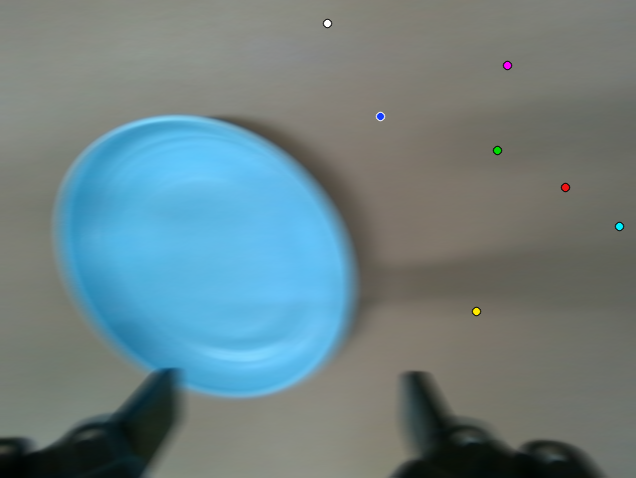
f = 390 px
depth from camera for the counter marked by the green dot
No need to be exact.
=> roughly 217 mm
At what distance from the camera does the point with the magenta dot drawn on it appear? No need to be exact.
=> roughly 200 mm
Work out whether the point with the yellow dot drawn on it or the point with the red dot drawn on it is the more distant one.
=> the point with the yellow dot drawn on it
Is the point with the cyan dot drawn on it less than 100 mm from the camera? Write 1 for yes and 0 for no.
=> 0
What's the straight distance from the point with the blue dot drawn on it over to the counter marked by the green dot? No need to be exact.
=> roughly 68 mm
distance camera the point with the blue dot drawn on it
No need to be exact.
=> roughly 221 mm
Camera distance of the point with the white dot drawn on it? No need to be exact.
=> roughly 208 mm
